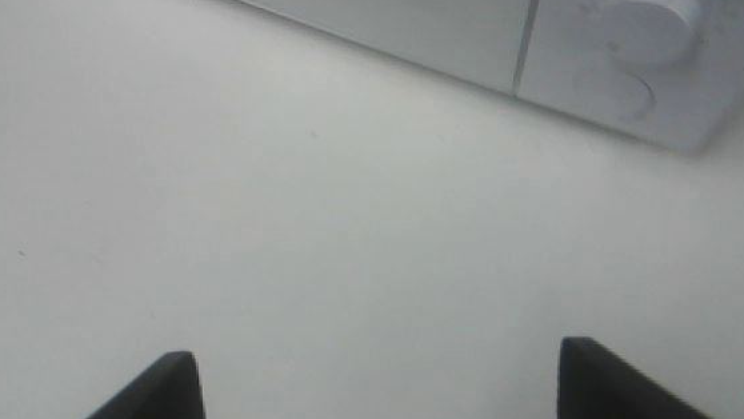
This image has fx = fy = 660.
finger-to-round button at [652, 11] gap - 19.6 cm.
